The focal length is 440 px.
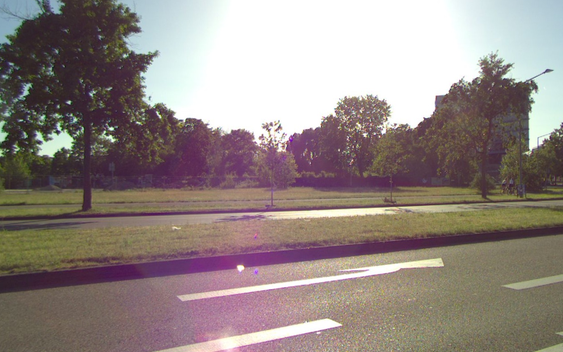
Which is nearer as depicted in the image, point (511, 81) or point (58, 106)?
point (58, 106)

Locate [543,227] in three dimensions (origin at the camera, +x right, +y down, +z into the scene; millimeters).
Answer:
(7106, 1351, 12023)

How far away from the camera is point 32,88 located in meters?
21.2

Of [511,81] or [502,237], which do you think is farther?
[511,81]

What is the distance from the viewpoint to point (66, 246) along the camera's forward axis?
23.6 ft

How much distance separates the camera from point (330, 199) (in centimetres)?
3045

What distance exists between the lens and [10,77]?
19918 millimetres

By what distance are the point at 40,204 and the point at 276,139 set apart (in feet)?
41.5

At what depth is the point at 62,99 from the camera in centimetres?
2033

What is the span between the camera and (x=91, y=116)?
1961cm

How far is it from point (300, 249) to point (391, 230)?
261cm

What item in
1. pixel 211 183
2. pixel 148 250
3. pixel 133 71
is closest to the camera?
pixel 148 250

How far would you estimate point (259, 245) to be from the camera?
7.79 m

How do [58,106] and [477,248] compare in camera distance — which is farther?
[58,106]

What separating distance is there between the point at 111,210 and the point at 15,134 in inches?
229

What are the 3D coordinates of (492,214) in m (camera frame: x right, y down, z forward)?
(6.47, 1.14, 13.56)

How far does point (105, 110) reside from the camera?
21788mm

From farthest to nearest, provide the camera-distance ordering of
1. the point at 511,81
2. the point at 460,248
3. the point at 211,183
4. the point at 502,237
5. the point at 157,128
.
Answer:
the point at 211,183, the point at 511,81, the point at 157,128, the point at 502,237, the point at 460,248

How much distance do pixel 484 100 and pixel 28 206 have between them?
3296cm

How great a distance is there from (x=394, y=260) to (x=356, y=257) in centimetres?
68

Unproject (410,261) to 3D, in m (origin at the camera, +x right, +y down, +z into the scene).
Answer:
(2.17, 1.39, 7.45)

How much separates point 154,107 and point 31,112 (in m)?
5.83

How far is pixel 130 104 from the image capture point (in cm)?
2006
